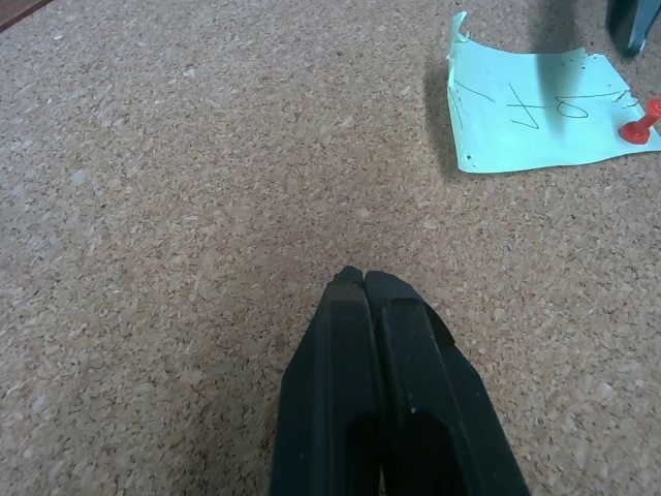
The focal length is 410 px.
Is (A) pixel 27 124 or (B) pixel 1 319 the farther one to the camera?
(A) pixel 27 124

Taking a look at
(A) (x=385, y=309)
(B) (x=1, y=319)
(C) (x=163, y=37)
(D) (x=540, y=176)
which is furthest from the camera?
(C) (x=163, y=37)

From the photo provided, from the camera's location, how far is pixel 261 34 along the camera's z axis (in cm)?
15.8

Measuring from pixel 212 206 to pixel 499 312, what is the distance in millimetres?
85

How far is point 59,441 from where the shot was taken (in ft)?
0.295

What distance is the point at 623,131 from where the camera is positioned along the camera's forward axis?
13.1cm

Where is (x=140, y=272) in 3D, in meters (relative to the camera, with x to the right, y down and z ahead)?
(-0.051, 0.006, 0.110)

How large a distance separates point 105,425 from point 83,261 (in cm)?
4.5

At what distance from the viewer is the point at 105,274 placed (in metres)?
0.109

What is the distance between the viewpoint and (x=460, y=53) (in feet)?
0.492

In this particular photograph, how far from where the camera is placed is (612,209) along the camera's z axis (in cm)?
12.0

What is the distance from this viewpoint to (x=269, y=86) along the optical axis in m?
0.144

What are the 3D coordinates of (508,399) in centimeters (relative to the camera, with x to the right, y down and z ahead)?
(4.1, 3.5, 9.4)

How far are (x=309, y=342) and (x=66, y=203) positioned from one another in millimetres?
94

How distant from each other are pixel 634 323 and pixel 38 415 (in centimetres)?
14.6

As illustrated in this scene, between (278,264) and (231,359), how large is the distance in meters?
0.028

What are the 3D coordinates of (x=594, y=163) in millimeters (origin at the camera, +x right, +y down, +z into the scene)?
(84, -28, 128)

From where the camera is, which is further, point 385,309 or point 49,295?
point 49,295

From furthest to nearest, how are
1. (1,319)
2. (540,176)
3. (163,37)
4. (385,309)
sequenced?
(163,37) → (540,176) → (1,319) → (385,309)

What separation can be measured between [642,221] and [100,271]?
0.154 m

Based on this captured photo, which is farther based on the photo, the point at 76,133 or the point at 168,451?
the point at 76,133

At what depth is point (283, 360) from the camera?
0.098 metres

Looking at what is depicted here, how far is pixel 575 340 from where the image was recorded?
0.330ft
